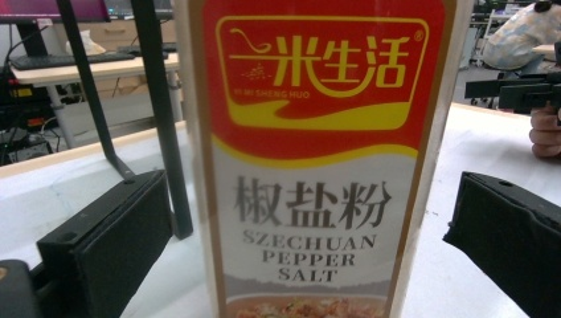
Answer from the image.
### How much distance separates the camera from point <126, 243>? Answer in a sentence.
The distance between the camera and point <126, 243> comes out to 6.8 centimetres.

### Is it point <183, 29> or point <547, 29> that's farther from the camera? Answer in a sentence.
Ranking point <183, 29> and point <547, 29> by depth, the farther comes out as point <547, 29>.

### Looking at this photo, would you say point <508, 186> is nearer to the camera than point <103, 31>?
yes

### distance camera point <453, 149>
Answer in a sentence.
Point <453, 149> is at a depth of 38.5 centimetres.

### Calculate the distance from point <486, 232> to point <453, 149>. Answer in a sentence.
Between point <486, 232> and point <453, 149>, the distance is 35.7 centimetres.

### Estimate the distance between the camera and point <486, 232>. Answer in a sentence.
The photo places point <486, 232> at a depth of 7.6 centimetres.

